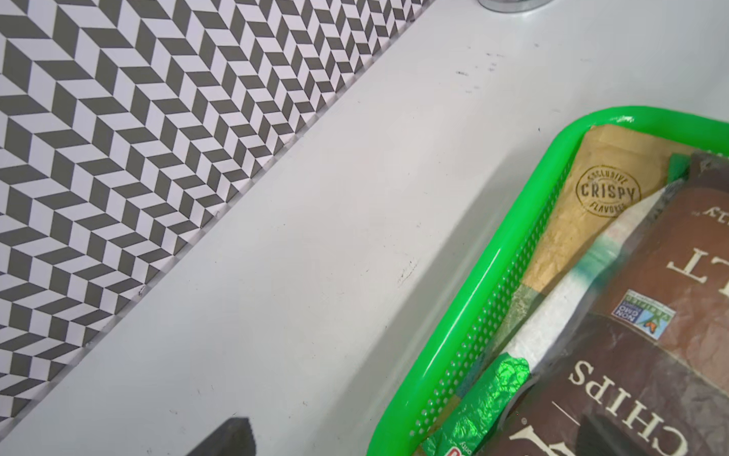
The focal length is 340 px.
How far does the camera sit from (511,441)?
0.19 meters

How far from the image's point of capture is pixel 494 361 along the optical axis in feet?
0.73

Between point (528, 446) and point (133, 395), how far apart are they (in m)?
0.42

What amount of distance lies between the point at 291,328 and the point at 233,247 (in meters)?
0.15

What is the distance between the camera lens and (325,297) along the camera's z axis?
1.288 ft

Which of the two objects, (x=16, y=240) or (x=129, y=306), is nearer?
(x=16, y=240)

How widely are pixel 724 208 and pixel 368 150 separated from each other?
1.216 ft

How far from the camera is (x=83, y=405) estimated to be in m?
0.43

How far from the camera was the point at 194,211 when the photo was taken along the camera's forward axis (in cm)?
51.7

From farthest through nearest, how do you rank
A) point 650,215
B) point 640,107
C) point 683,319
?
point 640,107, point 650,215, point 683,319

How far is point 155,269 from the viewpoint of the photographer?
518 mm

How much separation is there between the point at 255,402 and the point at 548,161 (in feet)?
1.17

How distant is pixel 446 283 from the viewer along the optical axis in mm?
352

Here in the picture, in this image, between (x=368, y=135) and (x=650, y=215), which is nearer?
(x=650, y=215)

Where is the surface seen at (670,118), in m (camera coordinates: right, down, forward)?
(0.256, -0.087, 0.264)

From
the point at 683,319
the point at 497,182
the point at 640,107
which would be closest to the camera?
the point at 683,319

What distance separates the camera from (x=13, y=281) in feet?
1.37

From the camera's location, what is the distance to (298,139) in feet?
1.83

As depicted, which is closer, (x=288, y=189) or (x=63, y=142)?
(x=63, y=142)

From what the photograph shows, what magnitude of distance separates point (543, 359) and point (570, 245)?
8.0cm

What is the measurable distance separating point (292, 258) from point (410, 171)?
0.18m

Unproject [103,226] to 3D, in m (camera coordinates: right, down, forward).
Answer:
(-0.315, -0.001, 0.450)

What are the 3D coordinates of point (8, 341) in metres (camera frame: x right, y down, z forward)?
(-0.408, 0.122, 0.438)
